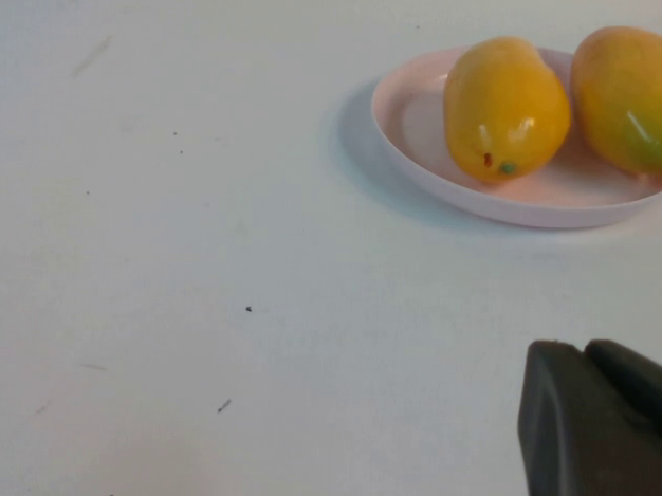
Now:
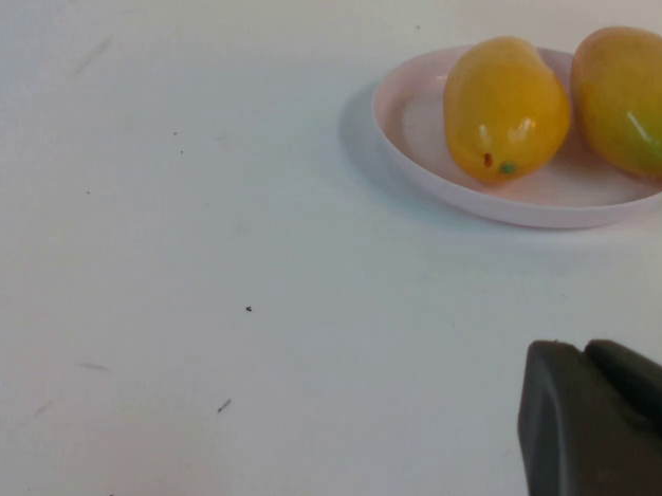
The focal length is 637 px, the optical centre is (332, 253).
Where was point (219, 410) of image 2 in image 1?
[218, 411]
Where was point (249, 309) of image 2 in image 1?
[248, 309]
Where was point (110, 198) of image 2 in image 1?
[109, 199]
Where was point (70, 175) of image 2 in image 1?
[69, 176]
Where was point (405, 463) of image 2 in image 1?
[405, 464]
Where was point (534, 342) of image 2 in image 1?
[534, 342]
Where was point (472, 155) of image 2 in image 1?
[472, 156]
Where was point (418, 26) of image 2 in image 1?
[417, 27]
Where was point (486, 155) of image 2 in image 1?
[486, 156]
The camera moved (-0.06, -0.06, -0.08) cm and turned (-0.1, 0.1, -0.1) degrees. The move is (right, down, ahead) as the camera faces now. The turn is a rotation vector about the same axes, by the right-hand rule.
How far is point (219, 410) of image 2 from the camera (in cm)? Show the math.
Match in image 1: (218, 411)
Lens distortion: small
Corrected for the turn = (218, 411) rotated by (0.1, -0.1, 0.1) degrees = (217, 410)
Disparity in x = 217 - 219 = -2 px, too small to triangulate
Depth by eye ≈ 24.4 cm
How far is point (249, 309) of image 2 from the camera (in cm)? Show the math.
Match in image 1: (248, 309)
Lens distortion: small
Corrected for the turn = (248, 309) rotated by (0.1, -0.1, 0.1) degrees = (247, 308)
Disparity in x = 247 - 249 = -2 px, too small to triangulate
Depth by eye ≈ 28.4 cm
